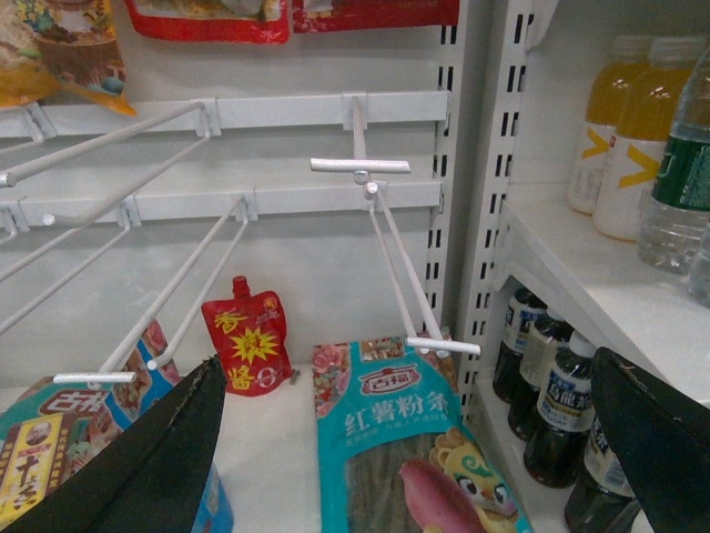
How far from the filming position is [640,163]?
41.3cm

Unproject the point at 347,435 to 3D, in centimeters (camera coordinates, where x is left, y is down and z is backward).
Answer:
(1.8, 18.2, -52.0)

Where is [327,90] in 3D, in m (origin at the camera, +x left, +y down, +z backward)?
(0.038, -0.203, -0.475)

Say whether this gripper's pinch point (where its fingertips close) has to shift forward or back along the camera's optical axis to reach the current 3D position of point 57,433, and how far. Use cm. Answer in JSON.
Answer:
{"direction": "forward", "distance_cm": 20.3}

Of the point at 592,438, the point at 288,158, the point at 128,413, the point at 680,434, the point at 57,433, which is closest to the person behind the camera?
the point at 680,434

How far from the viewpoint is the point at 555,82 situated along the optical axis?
497 mm

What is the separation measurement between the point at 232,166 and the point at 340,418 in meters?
0.326

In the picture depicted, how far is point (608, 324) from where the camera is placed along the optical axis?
34.6 cm

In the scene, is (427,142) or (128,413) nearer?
(128,413)

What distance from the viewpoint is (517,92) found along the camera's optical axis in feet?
1.652

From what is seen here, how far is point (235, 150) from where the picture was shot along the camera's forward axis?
497 mm

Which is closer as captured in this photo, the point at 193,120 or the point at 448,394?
the point at 193,120

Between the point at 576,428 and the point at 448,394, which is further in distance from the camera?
the point at 448,394

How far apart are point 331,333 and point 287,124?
12.07 inches

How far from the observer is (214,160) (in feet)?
1.637

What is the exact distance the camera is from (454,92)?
50.7 centimetres

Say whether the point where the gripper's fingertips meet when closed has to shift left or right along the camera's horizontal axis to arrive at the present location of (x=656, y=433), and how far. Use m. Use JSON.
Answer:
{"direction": "right", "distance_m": 0.045}

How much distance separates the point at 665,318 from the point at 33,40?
568mm

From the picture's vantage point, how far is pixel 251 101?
1.491 feet

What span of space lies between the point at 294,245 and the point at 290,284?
0.060m

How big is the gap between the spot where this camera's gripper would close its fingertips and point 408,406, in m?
0.447

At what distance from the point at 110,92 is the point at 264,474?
1.398 ft

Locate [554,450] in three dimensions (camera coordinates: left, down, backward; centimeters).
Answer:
(-22.4, 20.0, -51.9)

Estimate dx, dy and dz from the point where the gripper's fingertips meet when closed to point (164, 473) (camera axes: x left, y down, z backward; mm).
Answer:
(42, 10, 27)

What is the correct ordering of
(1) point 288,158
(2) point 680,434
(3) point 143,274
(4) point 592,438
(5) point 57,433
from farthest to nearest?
(3) point 143,274 > (1) point 288,158 > (4) point 592,438 > (5) point 57,433 > (2) point 680,434

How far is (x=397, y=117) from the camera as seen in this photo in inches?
18.71

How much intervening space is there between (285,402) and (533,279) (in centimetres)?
35.7
